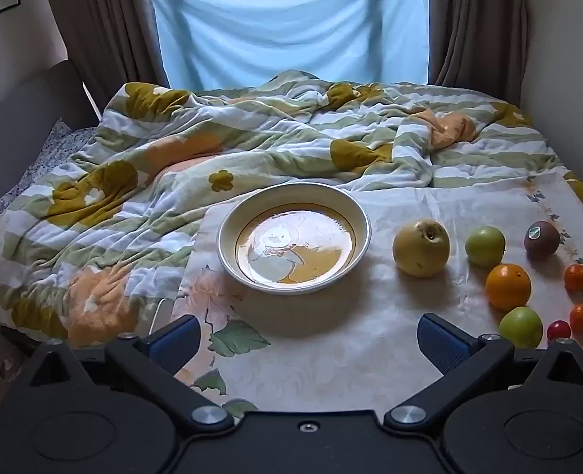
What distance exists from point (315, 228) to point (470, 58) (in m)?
1.318

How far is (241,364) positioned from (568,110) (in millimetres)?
1310

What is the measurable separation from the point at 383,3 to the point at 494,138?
0.848 meters

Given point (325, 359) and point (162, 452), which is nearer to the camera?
point (162, 452)

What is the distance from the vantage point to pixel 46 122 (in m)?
1.090

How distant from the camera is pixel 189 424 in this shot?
0.058 metres

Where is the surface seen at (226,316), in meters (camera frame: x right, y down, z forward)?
(-0.076, 0.092, 0.383)

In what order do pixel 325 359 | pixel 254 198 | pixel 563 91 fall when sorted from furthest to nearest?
pixel 563 91 > pixel 254 198 > pixel 325 359

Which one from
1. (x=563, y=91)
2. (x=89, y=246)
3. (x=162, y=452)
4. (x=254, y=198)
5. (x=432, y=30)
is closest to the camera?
(x=162, y=452)

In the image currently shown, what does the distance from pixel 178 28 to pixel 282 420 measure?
1730 millimetres

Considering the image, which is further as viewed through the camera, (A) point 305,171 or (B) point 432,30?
(B) point 432,30

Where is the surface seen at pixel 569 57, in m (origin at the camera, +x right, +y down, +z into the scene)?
(0.969, -0.645, 0.754)

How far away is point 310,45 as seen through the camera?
4.581ft

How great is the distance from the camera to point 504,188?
490 millimetres

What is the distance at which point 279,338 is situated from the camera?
0.355 m

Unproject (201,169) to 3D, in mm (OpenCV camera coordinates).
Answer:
(-241, -180, 869)

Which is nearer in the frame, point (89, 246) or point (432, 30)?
point (89, 246)

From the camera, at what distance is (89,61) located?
1.231 m

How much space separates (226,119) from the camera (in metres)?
0.968

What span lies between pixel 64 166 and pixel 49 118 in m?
0.439

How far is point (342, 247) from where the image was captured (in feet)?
1.397

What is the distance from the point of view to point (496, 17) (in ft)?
3.366

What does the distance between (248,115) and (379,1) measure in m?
0.893
